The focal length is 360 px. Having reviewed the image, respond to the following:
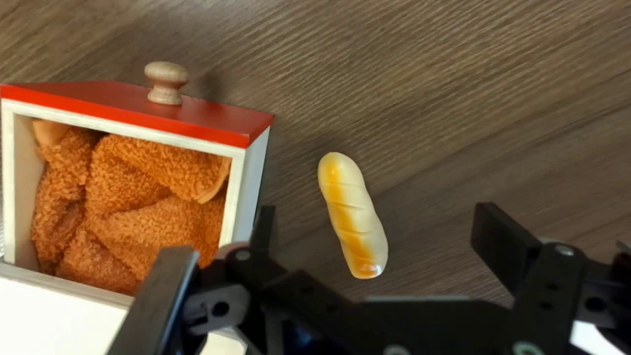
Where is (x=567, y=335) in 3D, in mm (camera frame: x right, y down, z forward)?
(51, 32, 74)

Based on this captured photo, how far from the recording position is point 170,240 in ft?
0.65

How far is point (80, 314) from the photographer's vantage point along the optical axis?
0.18m

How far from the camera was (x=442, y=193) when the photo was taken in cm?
26.3

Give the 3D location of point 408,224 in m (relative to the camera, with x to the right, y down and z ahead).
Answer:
(0.070, 0.034, 0.273)

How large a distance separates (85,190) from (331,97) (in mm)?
158

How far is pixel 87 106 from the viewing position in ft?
0.52

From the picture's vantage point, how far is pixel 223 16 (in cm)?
22.9

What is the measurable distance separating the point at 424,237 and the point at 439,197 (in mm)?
35

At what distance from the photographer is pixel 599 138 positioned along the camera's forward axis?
241 millimetres

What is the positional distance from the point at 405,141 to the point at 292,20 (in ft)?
0.36

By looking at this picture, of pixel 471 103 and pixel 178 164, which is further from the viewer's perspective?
pixel 471 103

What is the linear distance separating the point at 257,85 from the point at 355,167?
8.6cm

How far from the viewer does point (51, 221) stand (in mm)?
193

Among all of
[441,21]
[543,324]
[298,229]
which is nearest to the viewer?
[543,324]

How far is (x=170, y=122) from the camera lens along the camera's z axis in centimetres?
16.2

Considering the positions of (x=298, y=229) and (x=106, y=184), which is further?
(x=298, y=229)
